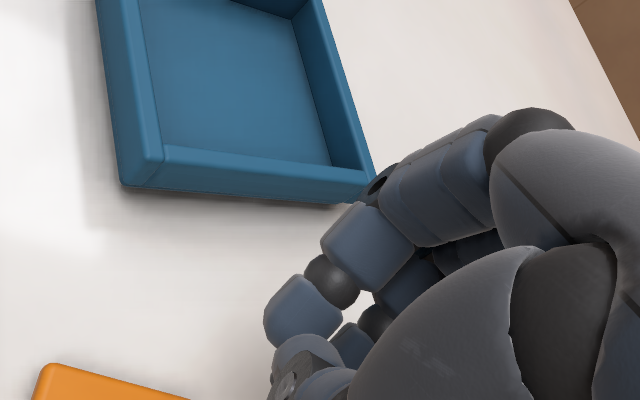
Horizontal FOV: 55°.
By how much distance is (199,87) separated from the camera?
26.3cm

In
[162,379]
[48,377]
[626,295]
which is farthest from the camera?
[162,379]

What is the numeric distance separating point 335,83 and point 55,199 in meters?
0.14

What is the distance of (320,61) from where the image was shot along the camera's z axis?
30.5cm

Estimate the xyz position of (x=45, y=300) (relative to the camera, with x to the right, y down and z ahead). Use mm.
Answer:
(-86, 32, 193)

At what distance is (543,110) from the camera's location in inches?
4.50

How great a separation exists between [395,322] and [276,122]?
20.6cm

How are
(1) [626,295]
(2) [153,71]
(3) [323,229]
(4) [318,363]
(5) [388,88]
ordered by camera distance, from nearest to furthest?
(1) [626,295] → (4) [318,363] → (2) [153,71] → (3) [323,229] → (5) [388,88]

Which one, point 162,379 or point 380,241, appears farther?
point 162,379

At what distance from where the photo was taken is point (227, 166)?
22.5cm

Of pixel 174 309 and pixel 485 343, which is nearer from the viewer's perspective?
pixel 485 343

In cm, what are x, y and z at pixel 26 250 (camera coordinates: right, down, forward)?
(-9.4, 1.6, 19.6)

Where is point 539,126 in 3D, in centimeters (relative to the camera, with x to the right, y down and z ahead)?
(4.0, -1.3, 11.1)

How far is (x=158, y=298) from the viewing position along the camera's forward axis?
0.22 meters

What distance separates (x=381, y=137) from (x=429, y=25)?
148 millimetres

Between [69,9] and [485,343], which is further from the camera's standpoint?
[69,9]

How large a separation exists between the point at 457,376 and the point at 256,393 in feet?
0.54

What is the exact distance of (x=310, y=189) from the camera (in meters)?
0.26

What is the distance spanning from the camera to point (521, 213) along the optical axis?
90mm

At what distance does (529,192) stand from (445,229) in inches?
1.76

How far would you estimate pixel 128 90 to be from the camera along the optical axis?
0.717 feet

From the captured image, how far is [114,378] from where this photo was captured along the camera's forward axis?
7.44 inches

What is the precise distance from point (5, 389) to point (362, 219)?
0.378 ft
